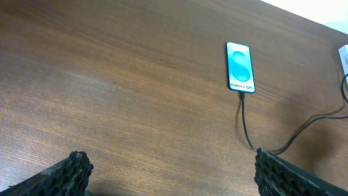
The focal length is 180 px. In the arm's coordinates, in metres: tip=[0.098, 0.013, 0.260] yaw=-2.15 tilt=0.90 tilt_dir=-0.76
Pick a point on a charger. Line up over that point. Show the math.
Charger: at (243, 115)
Where the gripper would land: (141, 171)
Gap right in the image ~ 0.241 m
Gap up in the image ~ 0.136 m
Image right, in the arm's axes = (cos(yaw), sin(yaw)) = (cos(-2.15), sin(-2.15)) = (-0.547, -0.837)
Image up, in the arm's axes = (-sin(yaw), cos(yaw)) = (0.837, -0.547)
Move = gap right * image right + gap up * image up = 0.241 * (-0.547, -0.837) + 0.136 * (0.837, -0.547) = (-0.018, -0.276) m
New position = tip + move = (0.098, 0.013) + (-0.018, -0.276) = (0.080, -0.263) m
Length of the move = sqrt((-0.018)**2 + (-0.276)**2) = 0.277 m
Lined up already (within 0.02 m)? 0.277 >= 0.02, so no
